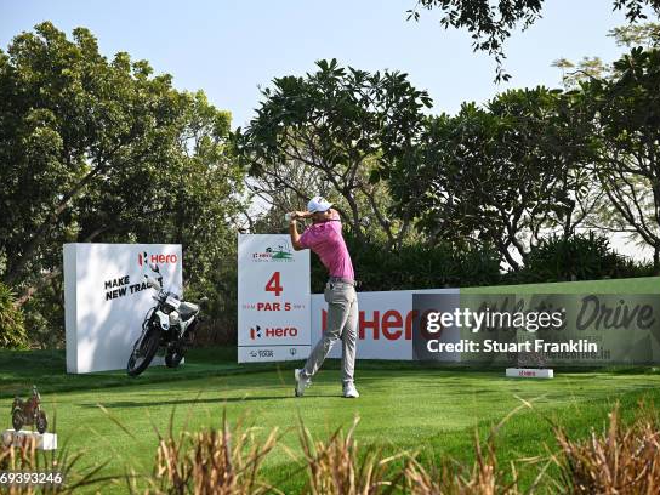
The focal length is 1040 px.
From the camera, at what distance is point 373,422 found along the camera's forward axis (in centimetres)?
842

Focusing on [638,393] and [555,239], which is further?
[555,239]

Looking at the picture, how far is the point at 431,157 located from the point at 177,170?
12.1m

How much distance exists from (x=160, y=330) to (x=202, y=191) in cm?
2104

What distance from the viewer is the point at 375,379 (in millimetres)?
13805

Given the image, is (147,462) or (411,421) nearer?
(147,462)

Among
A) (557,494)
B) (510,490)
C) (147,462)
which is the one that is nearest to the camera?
(510,490)

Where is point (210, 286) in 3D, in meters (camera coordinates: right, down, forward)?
(-4.26, 1.41, 37.23)

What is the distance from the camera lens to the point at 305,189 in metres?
43.1

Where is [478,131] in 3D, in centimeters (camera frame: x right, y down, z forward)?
(389, -303, 2723)

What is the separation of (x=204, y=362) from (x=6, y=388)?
5.64m

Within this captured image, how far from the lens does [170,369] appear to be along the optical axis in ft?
54.2

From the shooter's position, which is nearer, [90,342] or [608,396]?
[608,396]

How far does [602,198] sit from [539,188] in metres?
12.8

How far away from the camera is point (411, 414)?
9.05 metres

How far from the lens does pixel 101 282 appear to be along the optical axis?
1637 cm

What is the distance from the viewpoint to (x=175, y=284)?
1734 cm

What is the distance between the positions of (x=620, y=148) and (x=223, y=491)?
87.3 ft

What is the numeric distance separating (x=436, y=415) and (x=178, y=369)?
27.3 feet

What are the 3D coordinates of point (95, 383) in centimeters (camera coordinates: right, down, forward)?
(-313, 182, 1396)

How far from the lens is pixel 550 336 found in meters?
16.5

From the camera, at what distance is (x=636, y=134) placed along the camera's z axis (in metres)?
28.3

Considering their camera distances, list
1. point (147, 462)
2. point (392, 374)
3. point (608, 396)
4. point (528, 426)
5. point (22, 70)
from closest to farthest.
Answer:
point (147, 462), point (528, 426), point (608, 396), point (392, 374), point (22, 70)
